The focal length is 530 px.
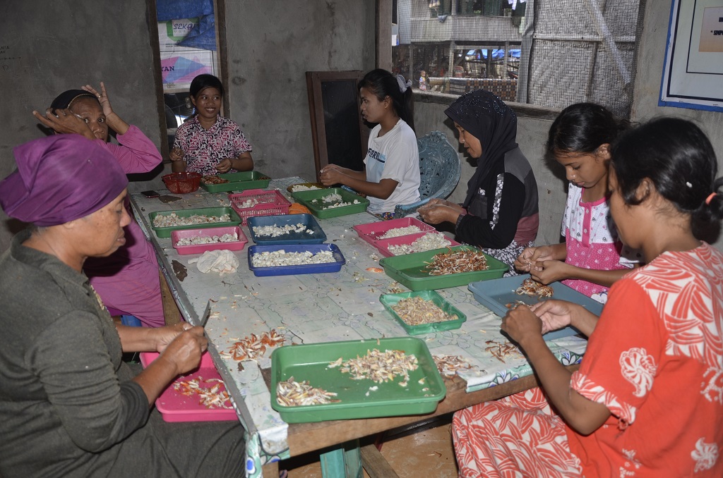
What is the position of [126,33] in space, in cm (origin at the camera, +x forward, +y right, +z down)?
(552, -244, -214)

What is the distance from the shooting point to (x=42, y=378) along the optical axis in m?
1.53

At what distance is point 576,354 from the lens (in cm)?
203

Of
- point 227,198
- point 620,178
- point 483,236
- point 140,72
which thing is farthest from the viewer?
point 140,72

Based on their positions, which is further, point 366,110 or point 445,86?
point 445,86

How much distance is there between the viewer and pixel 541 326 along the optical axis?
6.19 feet

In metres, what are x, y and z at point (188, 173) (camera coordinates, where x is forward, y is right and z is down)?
(4.62, -1.51, -0.57)

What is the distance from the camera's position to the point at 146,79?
5.73 metres

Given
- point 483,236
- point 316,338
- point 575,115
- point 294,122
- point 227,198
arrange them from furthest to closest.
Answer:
point 294,122
point 227,198
point 483,236
point 575,115
point 316,338

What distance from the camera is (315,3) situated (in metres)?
6.45

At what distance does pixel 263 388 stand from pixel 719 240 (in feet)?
9.75

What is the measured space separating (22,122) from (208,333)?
4414 millimetres

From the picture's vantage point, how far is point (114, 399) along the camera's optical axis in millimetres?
1635

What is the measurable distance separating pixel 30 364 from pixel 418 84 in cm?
564

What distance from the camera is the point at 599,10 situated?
4.12m

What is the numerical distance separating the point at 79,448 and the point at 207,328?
65 centimetres

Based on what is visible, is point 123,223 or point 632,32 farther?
point 632,32

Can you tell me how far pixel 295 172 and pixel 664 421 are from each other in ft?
19.1

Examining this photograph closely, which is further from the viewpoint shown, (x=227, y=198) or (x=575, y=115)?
(x=227, y=198)

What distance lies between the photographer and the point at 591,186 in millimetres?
2857

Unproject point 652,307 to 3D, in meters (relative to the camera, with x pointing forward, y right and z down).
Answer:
(1.47, 0.80, 0.19)

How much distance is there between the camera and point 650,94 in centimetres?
365

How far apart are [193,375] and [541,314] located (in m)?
1.41
